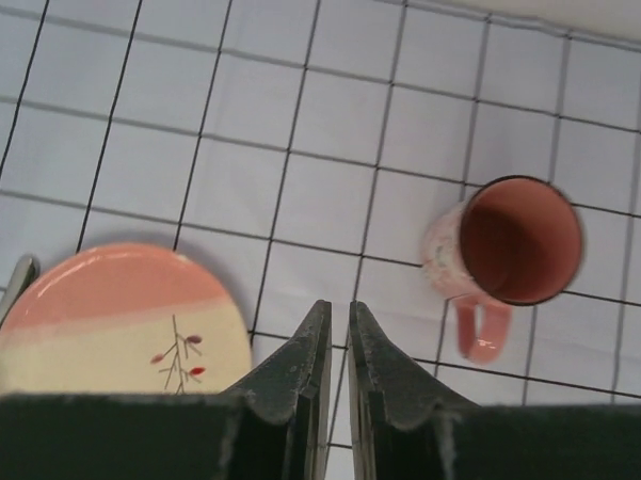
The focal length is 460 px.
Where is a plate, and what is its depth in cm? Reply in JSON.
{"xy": [102, 320], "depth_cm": 38.8}
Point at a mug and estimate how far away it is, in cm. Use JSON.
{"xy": [518, 240], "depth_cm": 36.8}
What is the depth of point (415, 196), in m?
0.423
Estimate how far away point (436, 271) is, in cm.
36.8
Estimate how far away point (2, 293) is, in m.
0.392
